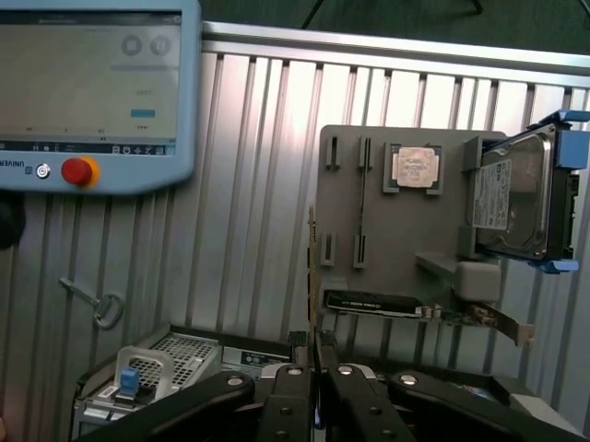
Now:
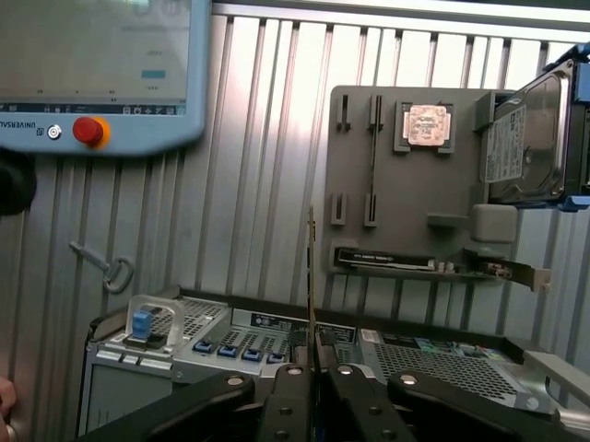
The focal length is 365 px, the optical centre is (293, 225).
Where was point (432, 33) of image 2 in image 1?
[421, 73]
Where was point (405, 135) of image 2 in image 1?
[394, 177]
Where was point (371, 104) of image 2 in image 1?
[360, 145]
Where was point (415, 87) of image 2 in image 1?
[404, 127]
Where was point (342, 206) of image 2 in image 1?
[331, 247]
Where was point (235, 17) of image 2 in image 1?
[225, 54]
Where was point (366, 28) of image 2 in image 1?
[356, 67]
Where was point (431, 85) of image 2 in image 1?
[420, 124]
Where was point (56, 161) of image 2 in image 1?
[46, 197]
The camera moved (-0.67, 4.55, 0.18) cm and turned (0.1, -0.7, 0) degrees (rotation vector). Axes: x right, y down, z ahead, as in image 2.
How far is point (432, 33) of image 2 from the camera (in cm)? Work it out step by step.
Match in image 1: (421, 73)
Lens distortion: small
With the camera's turn undone = (421, 73) rotated by (-0.1, 0.7, 0) degrees = (426, 73)
Parallax in y = 73 − 33 = 40 px
Pixels from centre = 73 − 225 = -152 px
Depth = (focal length × move down − pixels from centre × move ahead) / parallax = (365 × 4.55 − (-152) × 0.18) / 40 = (1660.75 − (-27.36)) / 40 = 1688.11 / 40 = 42.2 cm
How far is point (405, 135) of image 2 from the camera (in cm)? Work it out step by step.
Match in image 1: (394, 177)
Lens distortion: small
With the camera's turn undone = (394, 177) rotated by (-0.1, 0.7, 0) degrees = (399, 177)
Parallax in y = 177 − 135 = 42 px
Pixels from centre = 177 − 225 = -48 px
Depth = (focal length × move down − pixels from centre × move ahead) / parallax = (365 × 4.55 − (-48) × 0.18) / 42 = (1660.75 − (-8.64)) / 42 = 1669.39 / 42 = 39.7 cm
